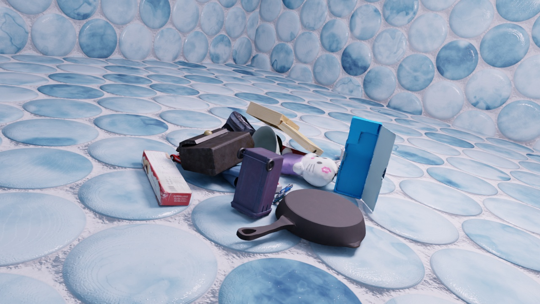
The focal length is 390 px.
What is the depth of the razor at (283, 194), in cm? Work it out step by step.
Opposite edges: (290, 183), (273, 203)
Real size across the line of sight ~ 7.6 cm
Apparent size = sqrt((290 - 273)**2 + (203 - 183)**2) = 26 px
Depth = focal length * real size / apparent size = 390 * 7.6 / 26 = 114.0 cm
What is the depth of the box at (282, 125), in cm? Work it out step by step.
Opposite edges: (248, 104), (323, 151)
Real size across the line of sight ~ 31.0 cm
Apparent size = sqrt((323 - 248)**2 + (151 - 104)**2) = 89 px
Depth = focal length * real size / apparent size = 390 * 31.0 / 89 = 135.8 cm
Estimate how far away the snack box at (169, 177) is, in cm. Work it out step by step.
Opposite edges: (154, 151), (178, 205)
Real size across the line of sight ~ 16.1 cm
Apparent size = sqrt((178 - 154)**2 + (205 - 151)**2) = 59 px
Depth = focal length * real size / apparent size = 390 * 16.1 / 59 = 106.4 cm
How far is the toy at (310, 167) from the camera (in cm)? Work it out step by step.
Opposite edges: (281, 154), (338, 169)
Real size across the line of sight ~ 18.8 cm
Apparent size = sqrt((338 - 281)**2 + (169 - 154)**2) = 59 px
Depth = focal length * real size / apparent size = 390 * 18.8 / 59 = 124.3 cm
